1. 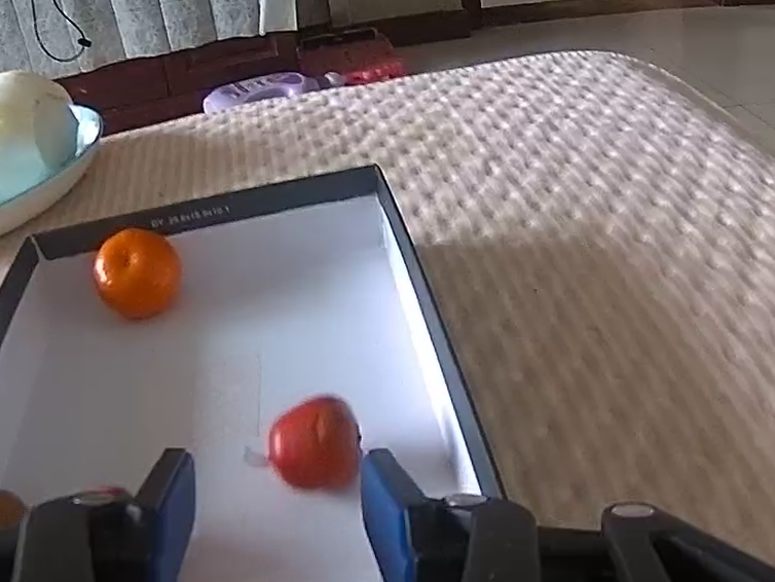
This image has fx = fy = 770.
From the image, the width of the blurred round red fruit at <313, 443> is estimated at 3.0 cm.
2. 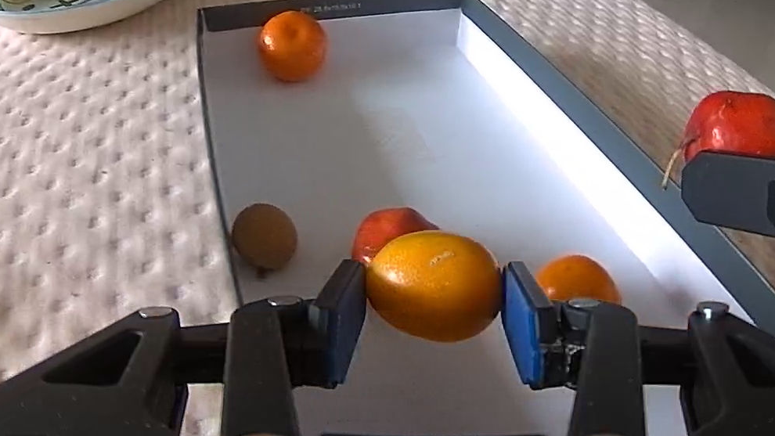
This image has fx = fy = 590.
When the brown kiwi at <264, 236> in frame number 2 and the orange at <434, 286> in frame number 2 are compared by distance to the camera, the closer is the orange.
